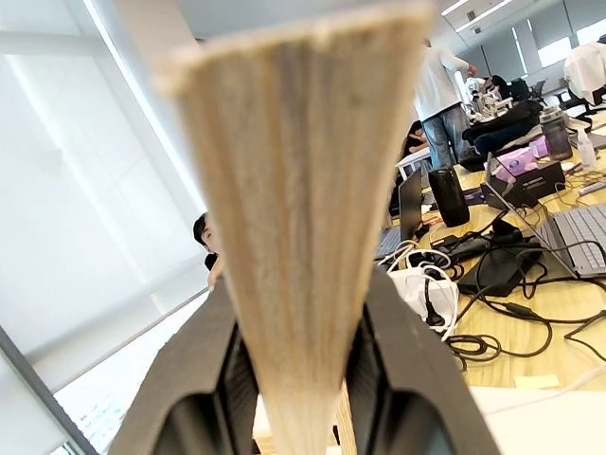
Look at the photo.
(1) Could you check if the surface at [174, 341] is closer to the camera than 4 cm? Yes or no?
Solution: no
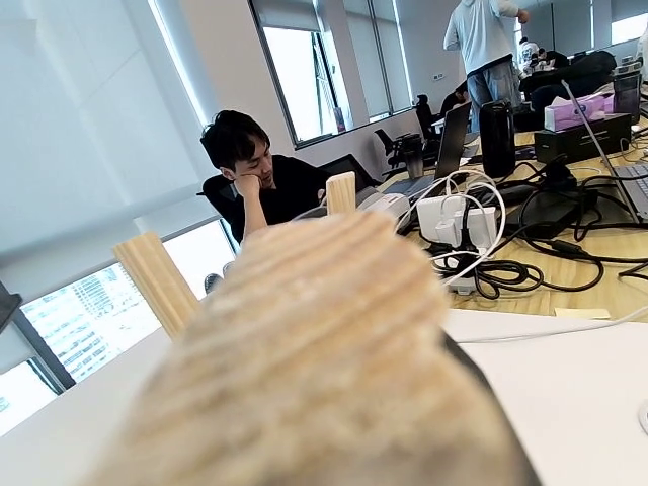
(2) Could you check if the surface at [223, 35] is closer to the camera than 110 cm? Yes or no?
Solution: no
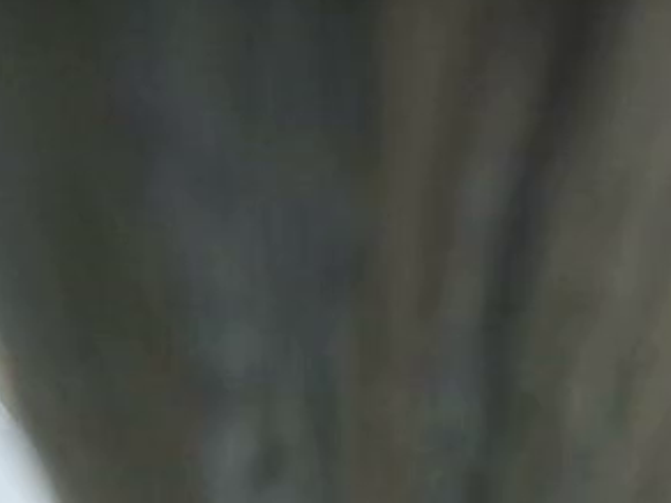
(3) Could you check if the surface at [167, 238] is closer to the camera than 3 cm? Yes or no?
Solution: no
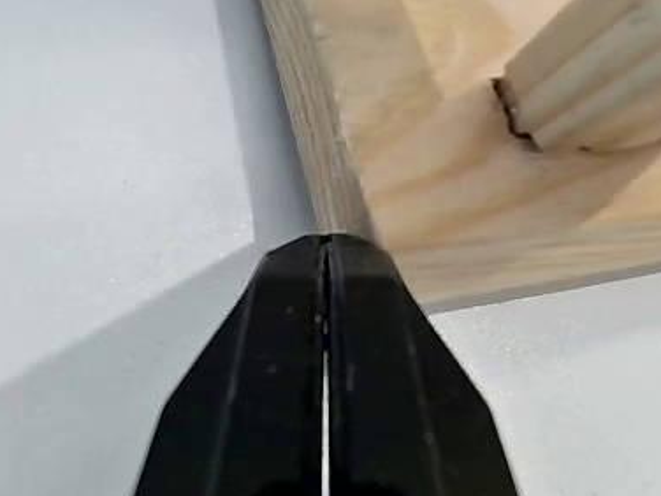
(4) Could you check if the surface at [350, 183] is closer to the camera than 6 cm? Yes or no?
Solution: no
